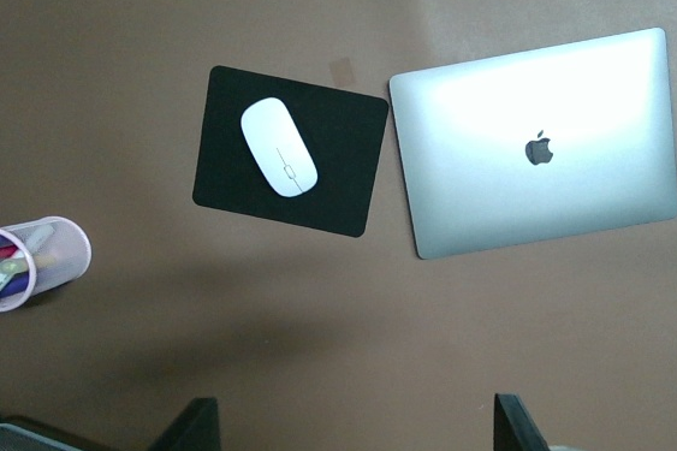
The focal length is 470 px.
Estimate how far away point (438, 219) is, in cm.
53.7
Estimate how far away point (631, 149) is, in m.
0.518
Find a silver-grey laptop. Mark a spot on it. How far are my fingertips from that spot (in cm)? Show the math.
Where the fingertips would meet: at (359, 406), depth ≈ 16.4 cm
Silver-grey laptop: at (541, 148), depth ≈ 52.0 cm
Forward = object depth - fingertip depth = 52.0 - 16.4 = 35.6 cm
Right of the fingertips ≈ 18.2 cm
Down from the fingertips ≈ -15.3 cm
Straight-line distance = sqrt(forward^2 + right^2 + down^2) = sqrt(35.6^2 + 18.2^2 + (-15.3)^2) = 42.8 cm
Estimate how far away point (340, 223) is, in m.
0.548
